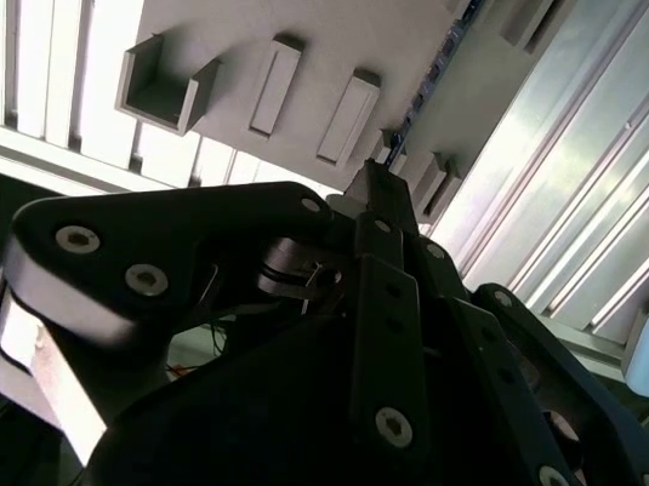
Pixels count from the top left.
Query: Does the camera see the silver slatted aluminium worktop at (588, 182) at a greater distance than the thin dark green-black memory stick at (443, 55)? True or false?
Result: true
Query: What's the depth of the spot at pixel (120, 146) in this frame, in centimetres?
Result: 31.2 cm
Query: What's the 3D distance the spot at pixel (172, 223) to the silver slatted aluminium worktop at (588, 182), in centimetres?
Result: 29.1 cm
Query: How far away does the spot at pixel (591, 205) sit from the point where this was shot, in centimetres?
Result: 30.9 cm
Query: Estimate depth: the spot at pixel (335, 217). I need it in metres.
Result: 0.118 m
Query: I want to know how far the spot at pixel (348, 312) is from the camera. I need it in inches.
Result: 3.6 in
